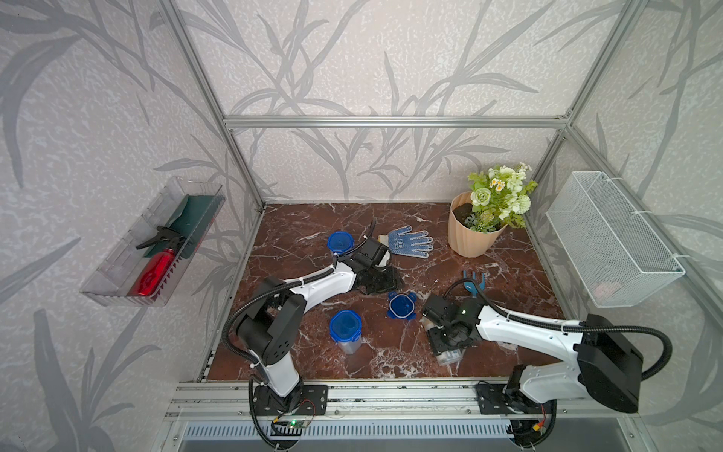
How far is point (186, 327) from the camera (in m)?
0.82
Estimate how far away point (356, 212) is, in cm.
120.5
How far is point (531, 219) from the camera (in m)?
1.23
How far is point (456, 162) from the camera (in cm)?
112.5
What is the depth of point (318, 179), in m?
1.18
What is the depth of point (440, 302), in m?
0.67
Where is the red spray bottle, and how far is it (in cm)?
(152, 273), 59.7 cm
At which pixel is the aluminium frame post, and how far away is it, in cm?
(214, 101), 88.7 cm
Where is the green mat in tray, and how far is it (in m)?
(195, 213), 0.775 m
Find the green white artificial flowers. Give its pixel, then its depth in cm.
(500, 196), 87.3 cm
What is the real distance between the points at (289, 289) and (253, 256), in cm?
64.6
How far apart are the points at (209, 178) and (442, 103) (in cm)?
82.4
